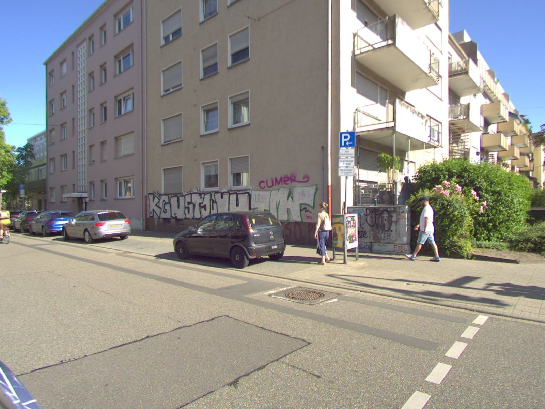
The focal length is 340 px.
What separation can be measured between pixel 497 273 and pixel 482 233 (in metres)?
3.31

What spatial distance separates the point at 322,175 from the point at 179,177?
9.35 metres

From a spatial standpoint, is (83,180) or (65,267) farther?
(83,180)

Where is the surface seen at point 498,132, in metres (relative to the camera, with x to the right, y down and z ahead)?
(24.69, -7.60, 37.12)

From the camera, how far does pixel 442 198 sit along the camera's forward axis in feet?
31.0

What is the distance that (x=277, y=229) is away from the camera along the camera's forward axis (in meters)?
9.16

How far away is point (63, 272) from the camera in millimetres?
8299

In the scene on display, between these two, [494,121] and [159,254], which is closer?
[159,254]

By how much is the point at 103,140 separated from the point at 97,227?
1208cm

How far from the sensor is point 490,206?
10065 mm

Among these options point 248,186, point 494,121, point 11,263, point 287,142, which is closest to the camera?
point 11,263

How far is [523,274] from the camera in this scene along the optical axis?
7118 mm

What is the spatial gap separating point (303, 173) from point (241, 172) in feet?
11.4

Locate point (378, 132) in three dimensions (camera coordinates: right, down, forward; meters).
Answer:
(3.73, -2.46, 12.00)

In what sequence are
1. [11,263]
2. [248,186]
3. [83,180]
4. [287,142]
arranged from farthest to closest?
[83,180]
[248,186]
[287,142]
[11,263]

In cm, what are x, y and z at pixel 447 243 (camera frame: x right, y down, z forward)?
(480, 104, 936)

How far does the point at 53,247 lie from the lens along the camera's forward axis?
47.3 ft

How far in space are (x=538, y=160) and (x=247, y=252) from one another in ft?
249

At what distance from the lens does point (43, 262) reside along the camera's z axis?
33.3 feet

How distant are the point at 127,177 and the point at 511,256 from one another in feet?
68.8

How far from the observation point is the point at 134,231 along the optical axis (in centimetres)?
2133

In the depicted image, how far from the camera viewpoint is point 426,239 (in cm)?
881
